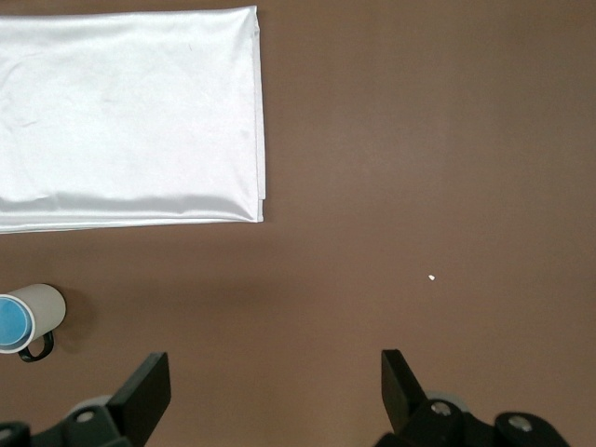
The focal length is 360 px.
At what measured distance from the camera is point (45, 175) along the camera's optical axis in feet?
2.013

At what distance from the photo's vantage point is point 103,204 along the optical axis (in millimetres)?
615

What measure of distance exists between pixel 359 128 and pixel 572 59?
0.365m

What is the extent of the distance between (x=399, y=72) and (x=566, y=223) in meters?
0.386

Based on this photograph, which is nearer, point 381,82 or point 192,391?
point 381,82

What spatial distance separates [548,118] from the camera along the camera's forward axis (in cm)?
59.8

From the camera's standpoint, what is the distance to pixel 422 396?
0.115 metres

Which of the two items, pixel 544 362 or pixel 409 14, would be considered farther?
pixel 544 362

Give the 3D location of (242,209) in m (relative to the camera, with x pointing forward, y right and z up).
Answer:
(0.608, -0.097, 0.027)

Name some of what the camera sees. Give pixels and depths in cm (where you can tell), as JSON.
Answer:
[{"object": "blue cup", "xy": [11, 321]}, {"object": "mug", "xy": [41, 309], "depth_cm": 57.5}]

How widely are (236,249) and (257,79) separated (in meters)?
0.288

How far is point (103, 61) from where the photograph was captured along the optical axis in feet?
1.964

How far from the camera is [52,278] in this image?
638 mm

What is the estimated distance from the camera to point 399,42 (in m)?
0.590

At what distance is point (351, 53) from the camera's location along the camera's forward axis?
59.4cm

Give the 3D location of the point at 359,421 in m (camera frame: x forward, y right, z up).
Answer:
(0.652, 0.109, -0.358)

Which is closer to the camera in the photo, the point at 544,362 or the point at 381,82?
the point at 381,82

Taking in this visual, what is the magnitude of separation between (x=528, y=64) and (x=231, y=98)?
1.626 feet
